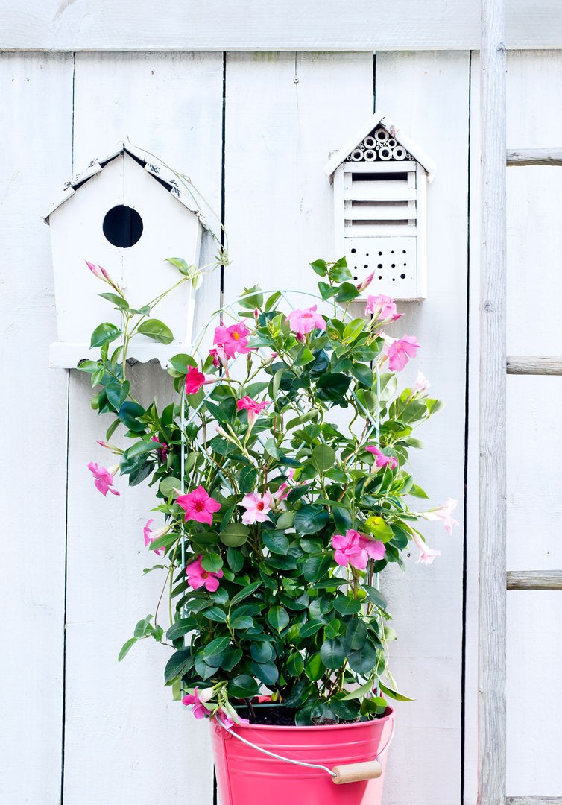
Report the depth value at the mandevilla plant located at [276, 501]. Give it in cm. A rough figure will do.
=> About 127 centimeters from the camera.
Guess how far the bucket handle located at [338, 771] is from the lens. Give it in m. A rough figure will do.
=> Its depth is about 1.19 meters.
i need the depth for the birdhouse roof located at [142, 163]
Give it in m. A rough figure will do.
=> I'd say 1.41 meters.
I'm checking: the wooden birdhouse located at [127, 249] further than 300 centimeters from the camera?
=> No
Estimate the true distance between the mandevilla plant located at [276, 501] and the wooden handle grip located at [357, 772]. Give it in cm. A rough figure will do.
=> The distance is about 29 centimeters.
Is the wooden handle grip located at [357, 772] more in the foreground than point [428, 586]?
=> Yes
